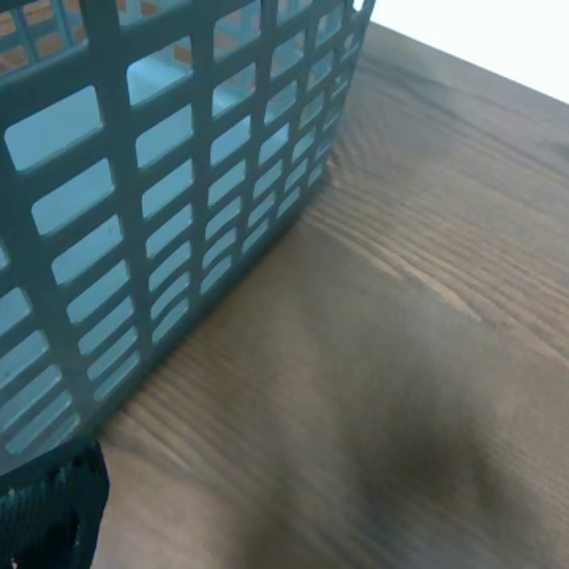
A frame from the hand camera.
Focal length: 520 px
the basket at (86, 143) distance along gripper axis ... 2.5 inches
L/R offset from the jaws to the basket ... left 2.7 inches
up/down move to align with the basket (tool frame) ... up 1.9 inches
